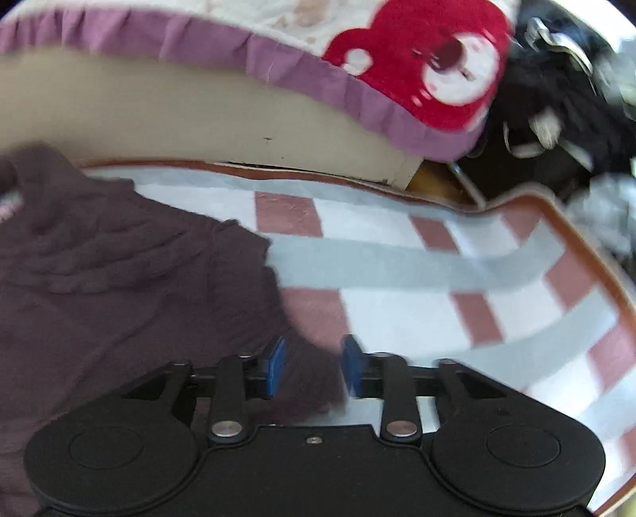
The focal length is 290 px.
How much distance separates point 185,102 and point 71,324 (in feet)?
0.797

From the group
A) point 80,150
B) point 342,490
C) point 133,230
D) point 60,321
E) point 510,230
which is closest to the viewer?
point 342,490

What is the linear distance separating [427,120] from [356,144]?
0.320 feet

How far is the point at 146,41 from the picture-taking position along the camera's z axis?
0.170 m

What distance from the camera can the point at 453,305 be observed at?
28.2cm

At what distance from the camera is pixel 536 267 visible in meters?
0.322

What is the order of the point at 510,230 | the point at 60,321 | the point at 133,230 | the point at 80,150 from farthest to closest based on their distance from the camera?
the point at 510,230, the point at 80,150, the point at 133,230, the point at 60,321

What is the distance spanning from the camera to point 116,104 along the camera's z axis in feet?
0.756

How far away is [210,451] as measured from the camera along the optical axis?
0.155ft

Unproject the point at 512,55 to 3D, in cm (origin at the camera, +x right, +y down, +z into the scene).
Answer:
(26.4, -28.2, 24.2)

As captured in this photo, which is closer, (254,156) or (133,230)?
(133,230)

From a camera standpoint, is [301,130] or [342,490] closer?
[342,490]

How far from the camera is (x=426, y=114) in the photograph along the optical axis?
30.0cm

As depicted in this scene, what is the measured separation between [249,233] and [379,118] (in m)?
0.211

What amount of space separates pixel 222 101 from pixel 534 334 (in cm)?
44.8

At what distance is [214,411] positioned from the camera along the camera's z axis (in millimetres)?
61

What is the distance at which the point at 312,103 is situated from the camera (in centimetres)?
29.6

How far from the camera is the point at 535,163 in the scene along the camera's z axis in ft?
1.077

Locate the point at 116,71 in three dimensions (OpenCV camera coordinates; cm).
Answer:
(-20.0, -20.2, 20.1)

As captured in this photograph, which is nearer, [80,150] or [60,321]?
[60,321]

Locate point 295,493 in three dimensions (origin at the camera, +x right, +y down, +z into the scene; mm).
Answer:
(-3, 36, 38)

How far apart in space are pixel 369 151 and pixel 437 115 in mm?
104

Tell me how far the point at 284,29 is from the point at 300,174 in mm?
175
